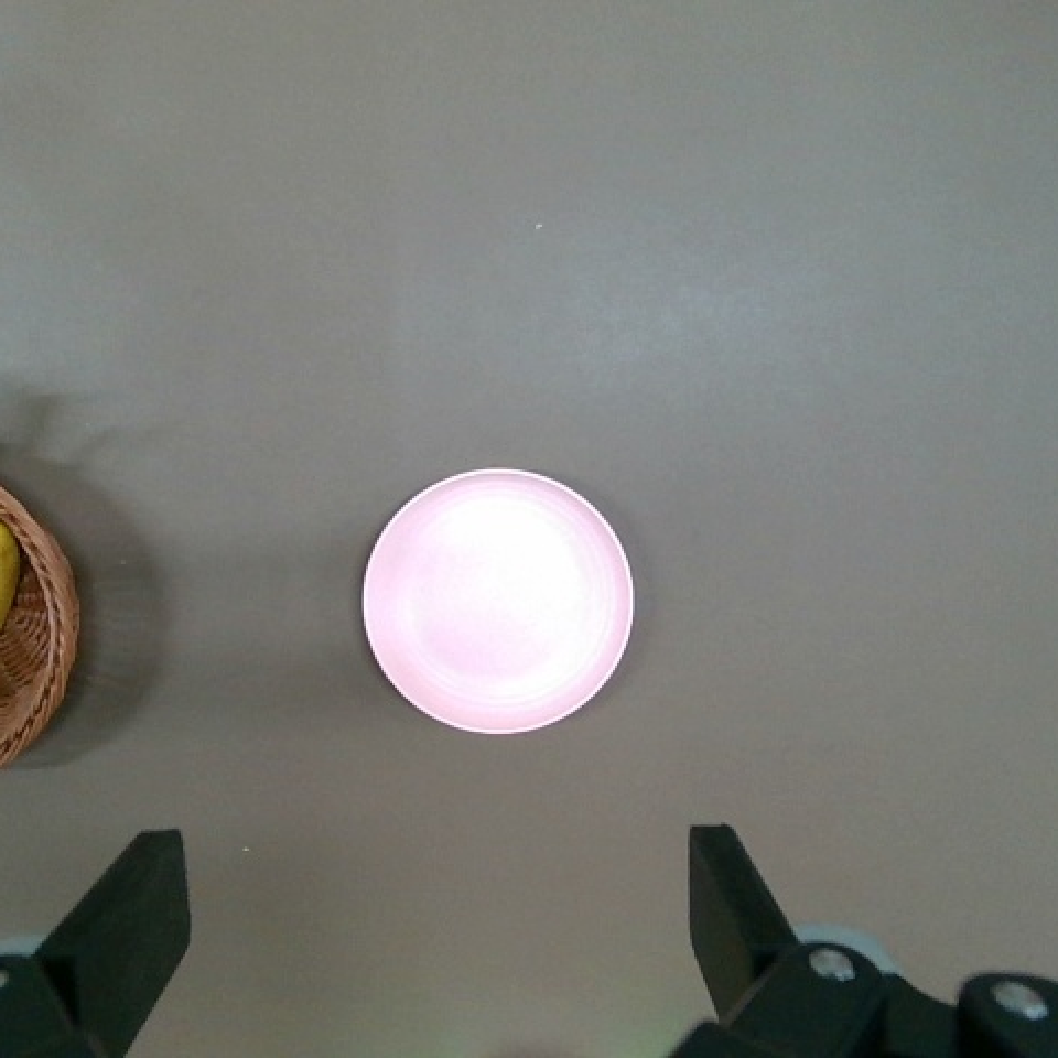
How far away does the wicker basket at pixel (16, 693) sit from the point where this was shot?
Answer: 64.3 cm
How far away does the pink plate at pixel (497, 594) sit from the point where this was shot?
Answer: 63.2 cm
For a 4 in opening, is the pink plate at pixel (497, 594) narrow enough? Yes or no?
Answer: no
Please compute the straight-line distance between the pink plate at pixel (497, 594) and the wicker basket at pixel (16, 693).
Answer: 37.3 cm
